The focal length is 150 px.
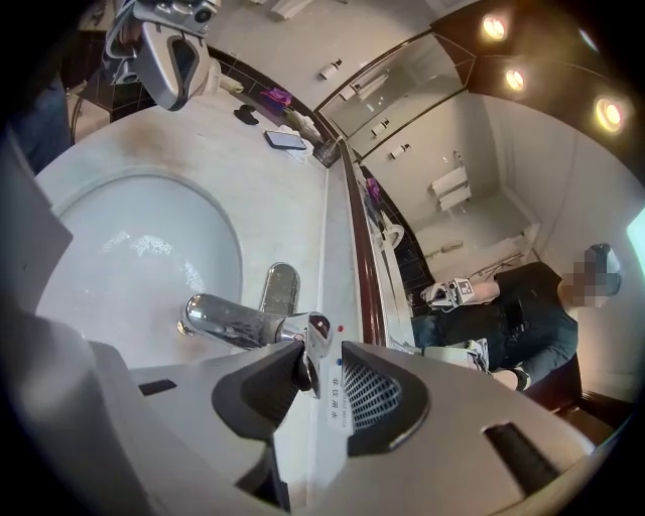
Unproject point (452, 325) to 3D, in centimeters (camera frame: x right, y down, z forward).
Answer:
(60.7, 31.3, 56.4)

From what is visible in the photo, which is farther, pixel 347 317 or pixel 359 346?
pixel 347 317

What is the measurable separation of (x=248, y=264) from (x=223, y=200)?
0.13m

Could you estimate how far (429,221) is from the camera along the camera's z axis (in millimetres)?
1477

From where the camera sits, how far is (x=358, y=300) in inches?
9.29

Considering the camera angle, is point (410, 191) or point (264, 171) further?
point (410, 191)

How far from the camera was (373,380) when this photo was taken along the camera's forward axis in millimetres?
67

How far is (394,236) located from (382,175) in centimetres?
59.1

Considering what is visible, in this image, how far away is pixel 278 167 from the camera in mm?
406

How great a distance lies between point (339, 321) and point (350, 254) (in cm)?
13.2

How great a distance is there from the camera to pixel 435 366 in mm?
53

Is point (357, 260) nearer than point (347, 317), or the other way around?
point (347, 317)

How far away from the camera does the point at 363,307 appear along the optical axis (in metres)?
0.22

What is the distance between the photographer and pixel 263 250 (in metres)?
0.27

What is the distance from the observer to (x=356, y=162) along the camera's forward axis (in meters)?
0.59

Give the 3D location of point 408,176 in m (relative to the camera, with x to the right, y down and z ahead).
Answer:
(0.746, -0.728, 1.148)

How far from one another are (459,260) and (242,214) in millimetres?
1778
